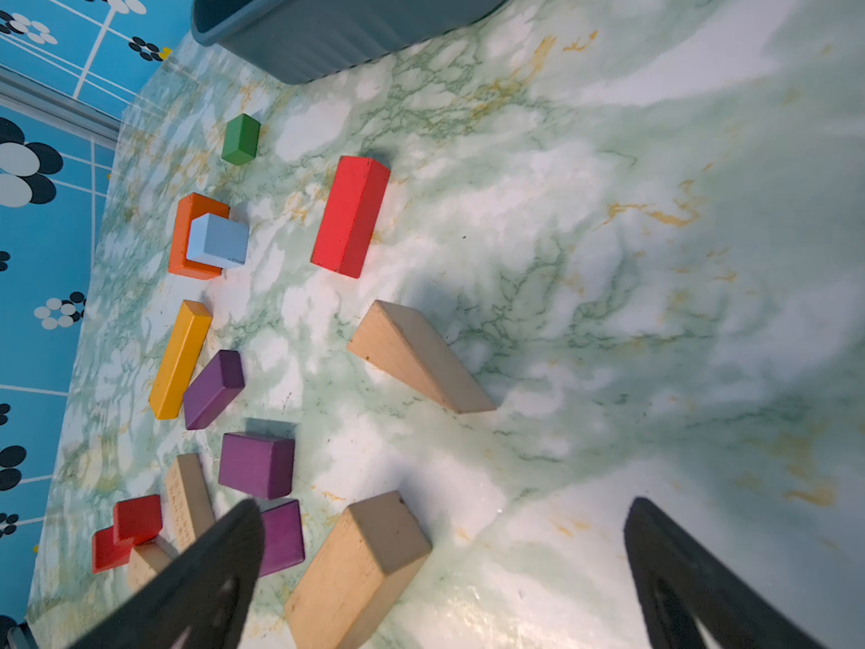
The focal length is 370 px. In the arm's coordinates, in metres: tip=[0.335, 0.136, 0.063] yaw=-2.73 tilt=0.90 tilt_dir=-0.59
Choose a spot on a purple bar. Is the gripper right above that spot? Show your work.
Purple bar: pixel (284, 543)
Spot straight below the gripper: (519, 486)
Gap right in the image ~ -0.134 m
Gap up in the image ~ -0.040 m
Image right, in the arm's axes = (cos(yaw), sin(yaw)) = (cos(-2.73), sin(-2.73)) = (-0.916, -0.400)
Image up, in the arm's axes = (-sin(yaw), cos(yaw)) = (0.400, -0.916)
Move = gap right * image right + gap up * image up = -0.134 * (-0.916, -0.400) + (-0.040) * (0.400, -0.916) = (0.107, 0.090) m
Goal = tip + move = (0.335, 0.136) + (0.107, 0.090) = (0.442, 0.226) m
Length of the move = sqrt(0.107**2 + 0.090**2) = 0.140 m
Lined up (within 0.02 m)? 0.140 >= 0.02, so no
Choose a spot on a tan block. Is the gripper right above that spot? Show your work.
Tan block: pixel (396, 340)
Spot straight below the gripper: (519, 486)
Gap right in the image ~ -0.035 m
Gap up in the image ~ 0.050 m
Image right, in the arm's axes = (cos(yaw), sin(yaw)) = (cos(-2.73), sin(-2.73)) = (-0.916, -0.400)
Image up, in the arm's axes = (-sin(yaw), cos(yaw)) = (0.400, -0.916)
Move = gap right * image right + gap up * image up = -0.035 * (-0.916, -0.400) + 0.050 * (0.400, -0.916) = (0.052, -0.032) m
Goal = tip + move = (0.335, 0.136) + (0.052, -0.032) = (0.387, 0.104) m
Length of the move = sqrt(0.052**2 + (-0.032)**2) = 0.061 m
Lined up (within 0.02 m)? 0.061 >= 0.02, so no
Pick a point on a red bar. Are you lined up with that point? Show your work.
Red bar: pixel (362, 177)
Spot straight below the gripper: (519, 486)
Gap right in the image ~ -0.072 m
Gap up in the image ~ 0.136 m
Image right, in the arm's axes = (cos(yaw), sin(yaw)) = (cos(-2.73), sin(-2.73)) = (-0.916, -0.400)
Image up, in the arm's axes = (-sin(yaw), cos(yaw)) = (0.400, -0.916)
Move = gap right * image right + gap up * image up = -0.072 * (-0.916, -0.400) + 0.136 * (0.400, -0.916) = (0.120, -0.096) m
Goal = tip + move = (0.335, 0.136) + (0.120, -0.096) = (0.455, 0.040) m
Length of the move = sqrt(0.120**2 + (-0.096)**2) = 0.154 m
Lined up (within 0.02 m)? 0.154 >= 0.02, so no
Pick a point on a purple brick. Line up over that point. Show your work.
Purple brick: pixel (217, 384)
Spot straight below the gripper: (519, 486)
Gap right in the image ~ -0.213 m
Gap up in the image ~ 0.040 m
Image right, in the arm's axes = (cos(yaw), sin(yaw)) = (cos(-2.73), sin(-2.73)) = (-0.916, -0.400)
Image up, in the arm's axes = (-sin(yaw), cos(yaw)) = (0.400, -0.916)
Move = gap right * image right + gap up * image up = -0.213 * (-0.916, -0.400) + 0.040 * (0.400, -0.916) = (0.211, 0.049) m
Goal = tip + move = (0.335, 0.136) + (0.211, 0.049) = (0.546, 0.185) m
Length of the move = sqrt(0.211**2 + 0.049**2) = 0.217 m
Lined up before the move (within 0.02 m)? 0.217 >= 0.02, so no
